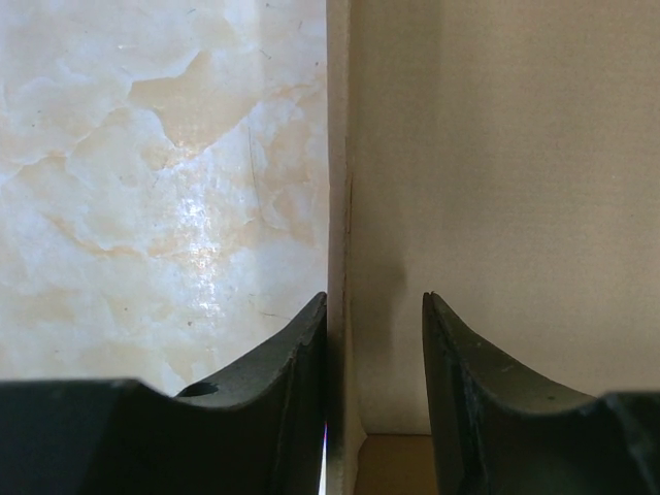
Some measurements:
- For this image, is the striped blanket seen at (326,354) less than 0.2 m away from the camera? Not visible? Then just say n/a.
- n/a
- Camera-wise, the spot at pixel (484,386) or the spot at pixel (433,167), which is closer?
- Comparing the spot at pixel (484,386) with the spot at pixel (433,167), the nearer to the camera is the spot at pixel (484,386).
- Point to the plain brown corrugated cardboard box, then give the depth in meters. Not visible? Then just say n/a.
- (573,206), 0.152 m
